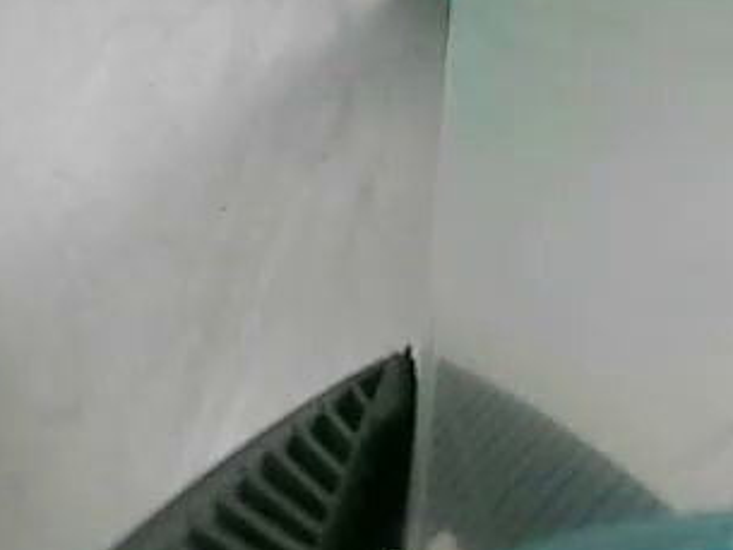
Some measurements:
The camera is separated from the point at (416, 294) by 26.8 centimeters.
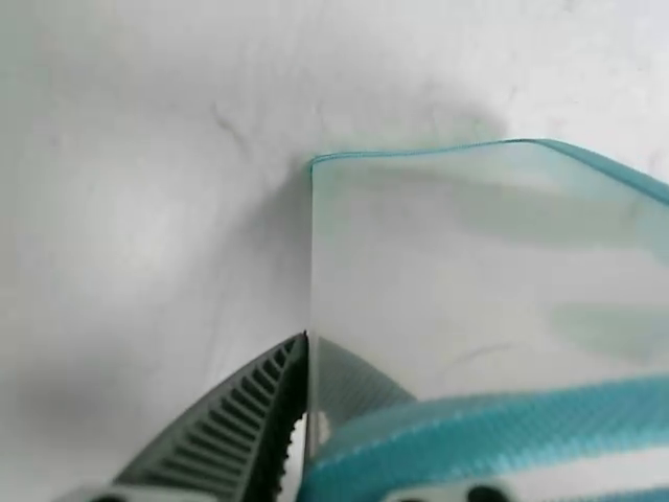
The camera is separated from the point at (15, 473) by 27.1 centimeters.
